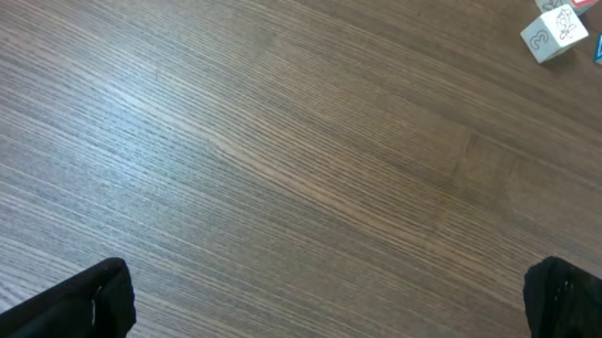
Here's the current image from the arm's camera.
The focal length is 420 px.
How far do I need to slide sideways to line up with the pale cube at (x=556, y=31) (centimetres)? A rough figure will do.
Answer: About 17 centimetres to the right.
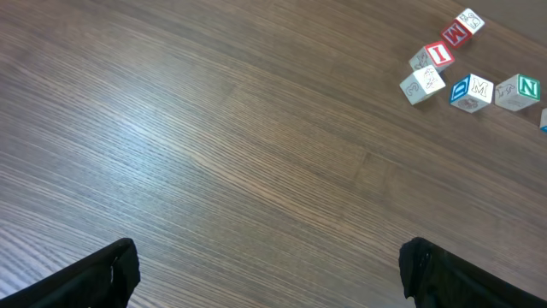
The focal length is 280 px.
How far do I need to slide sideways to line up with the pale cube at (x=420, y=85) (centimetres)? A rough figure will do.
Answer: About 17 centimetres to the right.
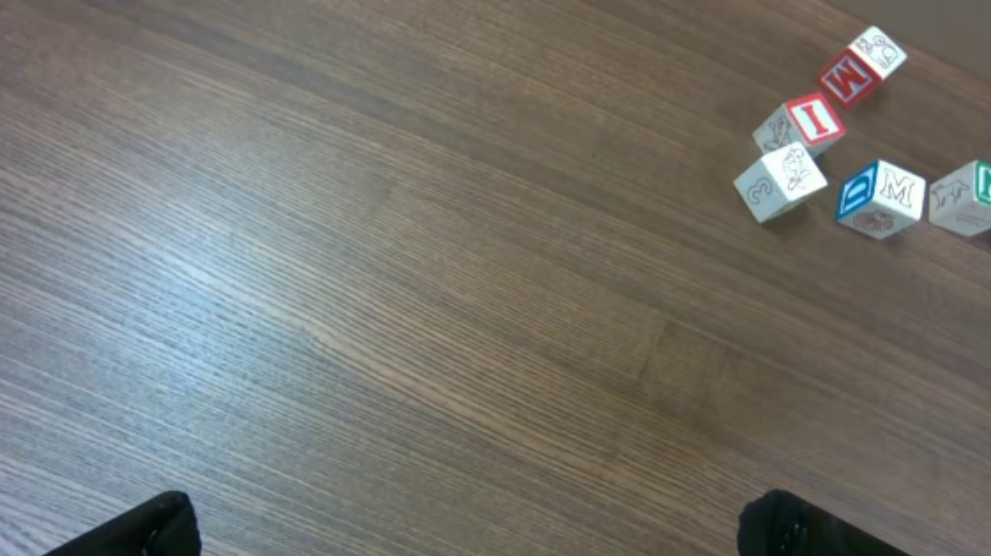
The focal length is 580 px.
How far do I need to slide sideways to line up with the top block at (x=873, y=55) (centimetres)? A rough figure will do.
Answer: About 24 centimetres to the right.
